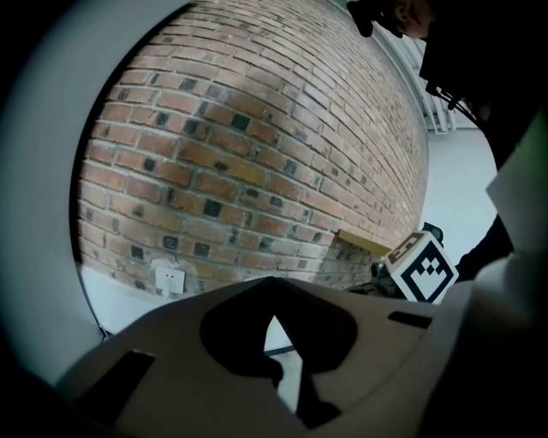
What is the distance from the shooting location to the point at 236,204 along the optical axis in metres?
0.337

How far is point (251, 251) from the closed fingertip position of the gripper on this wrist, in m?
0.286

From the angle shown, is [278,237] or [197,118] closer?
[197,118]

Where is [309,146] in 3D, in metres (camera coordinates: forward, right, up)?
(0.374, 0.118, 0.223)

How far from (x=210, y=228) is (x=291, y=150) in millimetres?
320

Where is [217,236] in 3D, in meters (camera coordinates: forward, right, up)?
(0.335, -0.151, -0.055)

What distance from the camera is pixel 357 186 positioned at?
0.493m

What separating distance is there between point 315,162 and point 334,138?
137 millimetres

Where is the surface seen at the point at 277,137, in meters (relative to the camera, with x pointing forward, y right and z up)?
(0.332, 0.015, 0.226)

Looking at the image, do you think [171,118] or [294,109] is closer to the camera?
[171,118]

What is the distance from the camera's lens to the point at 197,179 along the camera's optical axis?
11.28 inches

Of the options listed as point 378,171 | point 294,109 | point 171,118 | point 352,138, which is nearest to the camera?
point 171,118

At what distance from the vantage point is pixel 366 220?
1.864 feet

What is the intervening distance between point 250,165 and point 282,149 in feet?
0.347

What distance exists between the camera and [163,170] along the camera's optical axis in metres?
0.251

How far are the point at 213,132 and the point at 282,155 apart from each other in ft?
0.648

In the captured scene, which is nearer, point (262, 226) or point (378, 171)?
point (262, 226)

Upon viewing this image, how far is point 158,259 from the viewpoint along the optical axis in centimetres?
28.5

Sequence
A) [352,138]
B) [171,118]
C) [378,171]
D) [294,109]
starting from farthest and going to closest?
1. [378,171]
2. [352,138]
3. [294,109]
4. [171,118]

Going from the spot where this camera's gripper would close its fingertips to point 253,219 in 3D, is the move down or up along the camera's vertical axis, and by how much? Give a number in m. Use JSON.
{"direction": "up", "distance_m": 0.045}

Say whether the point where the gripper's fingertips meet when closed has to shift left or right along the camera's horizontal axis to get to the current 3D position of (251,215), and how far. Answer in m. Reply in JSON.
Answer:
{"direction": "left", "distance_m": 0.067}

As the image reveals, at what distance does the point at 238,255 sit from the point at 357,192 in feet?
1.763

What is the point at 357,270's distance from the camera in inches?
25.64

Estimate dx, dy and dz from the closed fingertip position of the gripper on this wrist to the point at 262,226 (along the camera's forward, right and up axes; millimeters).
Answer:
(266, -37, 25)

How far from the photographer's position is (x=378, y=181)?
0.554 metres

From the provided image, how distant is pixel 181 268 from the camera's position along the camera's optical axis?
12.34 inches

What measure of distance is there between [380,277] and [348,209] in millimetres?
426
